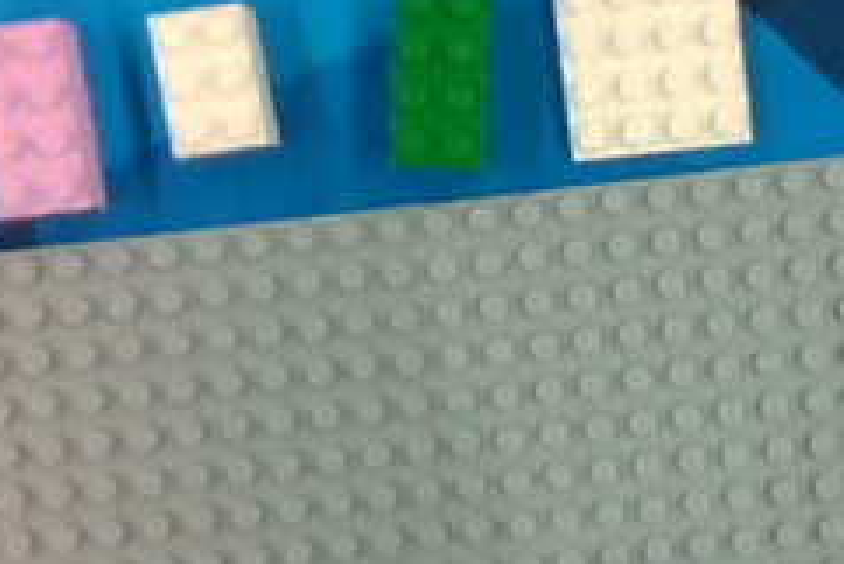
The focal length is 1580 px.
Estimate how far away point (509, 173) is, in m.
0.283
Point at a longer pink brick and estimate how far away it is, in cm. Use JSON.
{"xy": [22, 54], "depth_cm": 26.9}
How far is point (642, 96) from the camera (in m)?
0.277
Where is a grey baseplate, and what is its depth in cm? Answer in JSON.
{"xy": [82, 551], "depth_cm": 28.5}
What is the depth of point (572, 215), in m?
0.282
